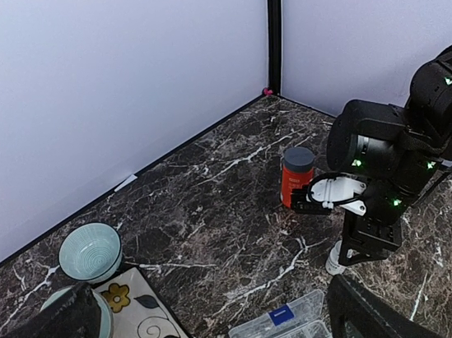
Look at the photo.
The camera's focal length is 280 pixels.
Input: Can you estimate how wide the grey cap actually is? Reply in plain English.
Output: From the image, the width of the grey cap is estimated at 2.0 in.
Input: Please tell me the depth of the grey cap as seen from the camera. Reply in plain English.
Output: Looking through the camera, the grey cap is about 17.5 in away.
